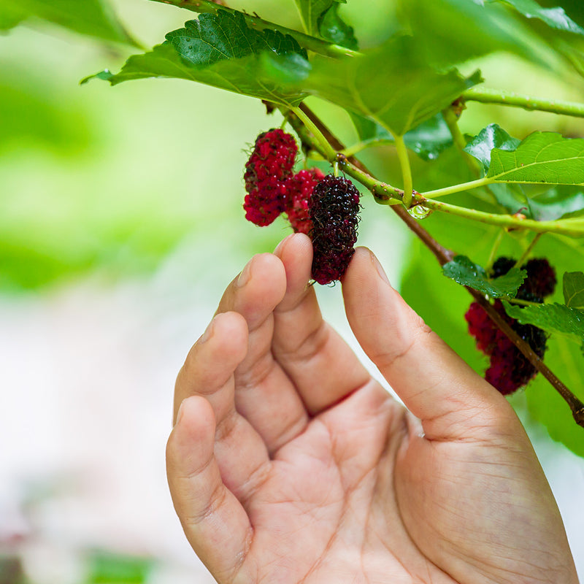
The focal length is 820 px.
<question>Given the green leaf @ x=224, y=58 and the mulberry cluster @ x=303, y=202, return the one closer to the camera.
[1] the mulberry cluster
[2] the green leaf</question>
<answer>[2] the green leaf</answer>
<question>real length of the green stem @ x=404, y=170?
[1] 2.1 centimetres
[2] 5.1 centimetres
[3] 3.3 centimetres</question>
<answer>[1] 2.1 centimetres</answer>
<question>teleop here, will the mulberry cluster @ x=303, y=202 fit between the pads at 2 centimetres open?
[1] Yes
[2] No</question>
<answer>[2] No</answer>
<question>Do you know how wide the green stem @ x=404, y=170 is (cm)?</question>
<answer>0.3 centimetres</answer>
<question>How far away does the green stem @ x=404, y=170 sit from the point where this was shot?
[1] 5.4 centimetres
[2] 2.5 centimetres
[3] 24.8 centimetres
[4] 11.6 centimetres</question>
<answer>[3] 24.8 centimetres</answer>
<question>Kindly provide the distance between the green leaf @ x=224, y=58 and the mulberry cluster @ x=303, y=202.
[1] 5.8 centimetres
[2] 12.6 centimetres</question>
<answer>[1] 5.8 centimetres</answer>
